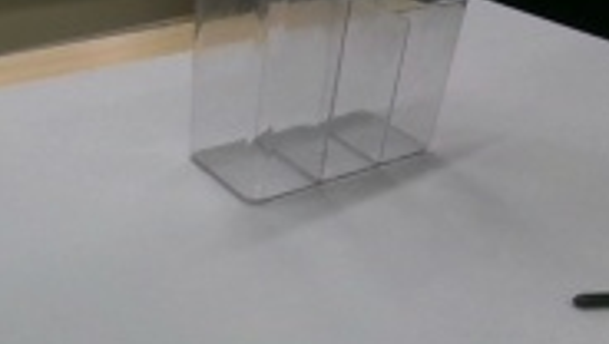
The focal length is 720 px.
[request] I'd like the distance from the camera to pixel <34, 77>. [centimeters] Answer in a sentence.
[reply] I'd say 49.0 cm.
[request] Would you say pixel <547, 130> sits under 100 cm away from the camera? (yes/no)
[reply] yes
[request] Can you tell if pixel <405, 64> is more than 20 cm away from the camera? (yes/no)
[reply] yes
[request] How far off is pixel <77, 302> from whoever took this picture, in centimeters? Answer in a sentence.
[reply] I'd estimate 26.3 cm.
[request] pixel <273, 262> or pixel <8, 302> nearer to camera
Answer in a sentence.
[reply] That would be pixel <8, 302>.
